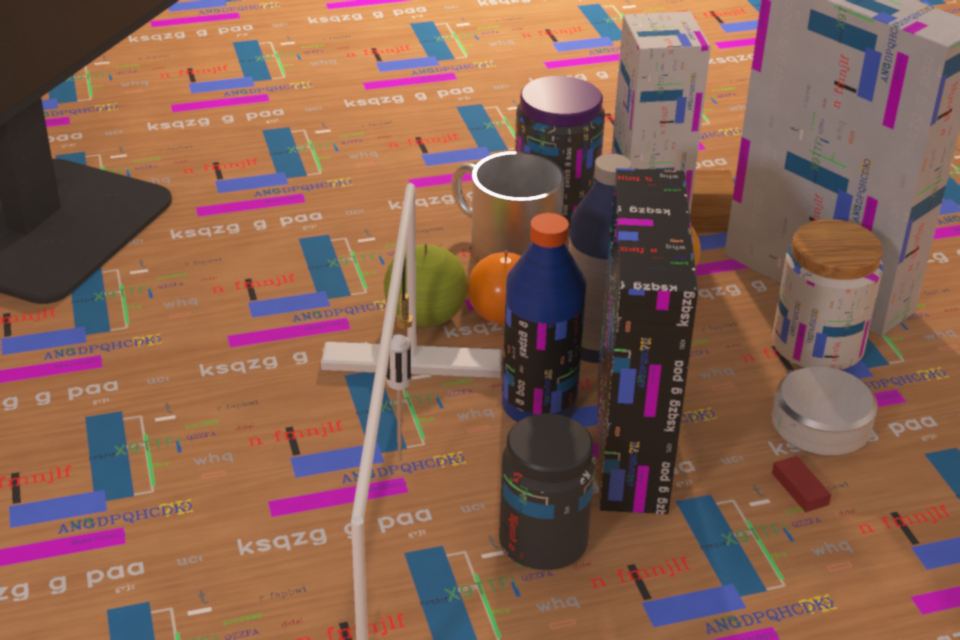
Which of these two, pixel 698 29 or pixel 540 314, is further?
pixel 698 29

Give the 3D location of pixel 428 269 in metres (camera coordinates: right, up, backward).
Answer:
(-0.046, 0.046, -1.338)

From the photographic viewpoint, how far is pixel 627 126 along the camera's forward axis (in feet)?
4.745

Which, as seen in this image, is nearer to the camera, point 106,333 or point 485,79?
point 106,333

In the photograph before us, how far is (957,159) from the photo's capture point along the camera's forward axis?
5.405 ft

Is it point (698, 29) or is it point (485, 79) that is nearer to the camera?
point (698, 29)

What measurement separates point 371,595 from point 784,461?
36.2cm

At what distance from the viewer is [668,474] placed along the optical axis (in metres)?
1.162

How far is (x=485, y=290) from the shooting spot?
53.18 inches

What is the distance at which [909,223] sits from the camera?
1.310m

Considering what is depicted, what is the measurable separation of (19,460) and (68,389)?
94 millimetres

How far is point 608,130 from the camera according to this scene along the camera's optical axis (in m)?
1.683

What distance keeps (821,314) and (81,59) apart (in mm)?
755

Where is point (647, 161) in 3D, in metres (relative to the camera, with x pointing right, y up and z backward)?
(0.163, 0.155, -1.449)

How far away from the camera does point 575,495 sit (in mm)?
1091

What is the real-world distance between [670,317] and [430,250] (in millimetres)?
344

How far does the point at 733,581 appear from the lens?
1133 mm
